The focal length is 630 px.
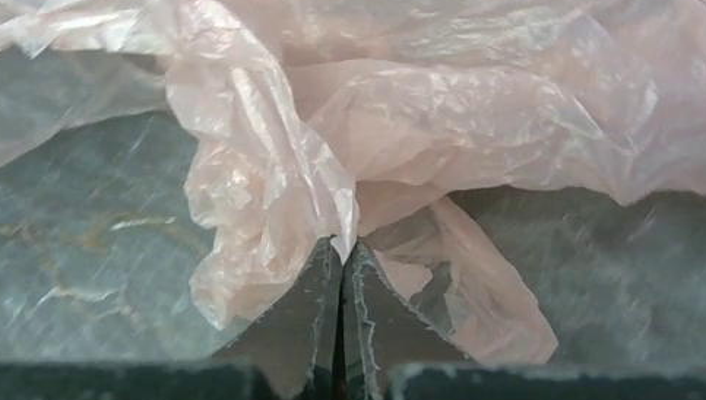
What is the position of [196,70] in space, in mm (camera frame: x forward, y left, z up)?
(185, 46, 38)

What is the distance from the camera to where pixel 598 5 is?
18.2 cm

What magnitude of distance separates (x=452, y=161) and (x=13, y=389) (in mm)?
156

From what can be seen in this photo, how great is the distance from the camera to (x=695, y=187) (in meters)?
0.189

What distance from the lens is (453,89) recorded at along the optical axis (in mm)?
176

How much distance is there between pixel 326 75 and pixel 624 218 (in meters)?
0.113

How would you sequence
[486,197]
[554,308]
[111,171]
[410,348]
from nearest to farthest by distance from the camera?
[410,348]
[554,308]
[486,197]
[111,171]

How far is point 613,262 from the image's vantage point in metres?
0.211

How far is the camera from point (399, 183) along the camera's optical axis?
7.54 inches

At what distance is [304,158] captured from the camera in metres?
0.157

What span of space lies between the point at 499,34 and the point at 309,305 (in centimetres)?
12.4

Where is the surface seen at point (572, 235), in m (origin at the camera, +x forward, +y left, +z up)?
(0.220, -0.076, -0.012)

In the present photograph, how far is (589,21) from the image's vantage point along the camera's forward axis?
0.596ft

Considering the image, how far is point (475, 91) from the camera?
0.576 ft

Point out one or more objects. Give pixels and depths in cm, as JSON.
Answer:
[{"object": "bag", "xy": [434, 75], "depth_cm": 17.8}]

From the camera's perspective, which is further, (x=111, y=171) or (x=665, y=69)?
(x=111, y=171)

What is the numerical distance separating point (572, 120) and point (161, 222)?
0.185 m

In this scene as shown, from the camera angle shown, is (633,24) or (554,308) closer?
(633,24)
